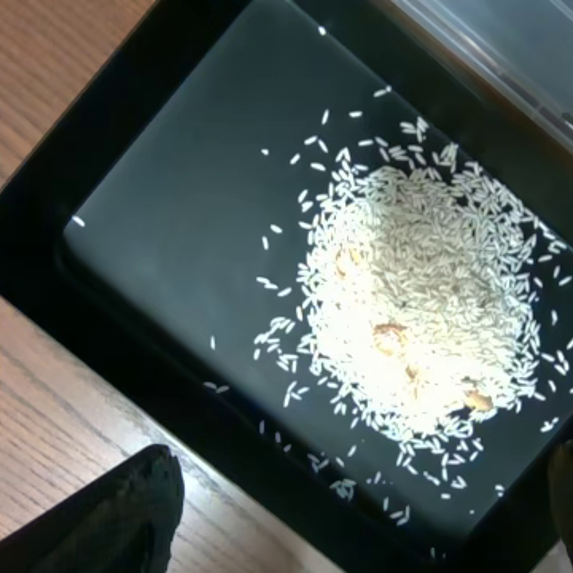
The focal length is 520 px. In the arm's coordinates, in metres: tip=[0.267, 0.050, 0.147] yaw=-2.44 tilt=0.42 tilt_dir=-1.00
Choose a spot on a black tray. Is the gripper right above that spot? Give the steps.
Black tray: pixel (123, 279)
Going straight down, the gripper lands at: (342, 344)
Offset right in the image ≈ -0.104 m
Offset up in the image ≈ 0.030 m
Image right, in the arm's axes = (cos(yaw), sin(yaw)) = (cos(-2.44), sin(-2.44)) = (-0.764, -0.645)
Image up, in the arm's axes = (-sin(yaw), cos(yaw)) = (0.645, -0.764)
Move = offset right · image right + offset up · image up = -0.104 · (-0.764, -0.645) + 0.030 · (0.645, -0.764) = (0.099, 0.044) m
Target = tip + move = (0.267, 0.050) + (0.099, 0.044) = (0.366, 0.094) m
Length of the move = √(0.099² + 0.044²) = 0.108 m
Lined up (within 0.02 m)? 0.108 ≥ 0.02, so no
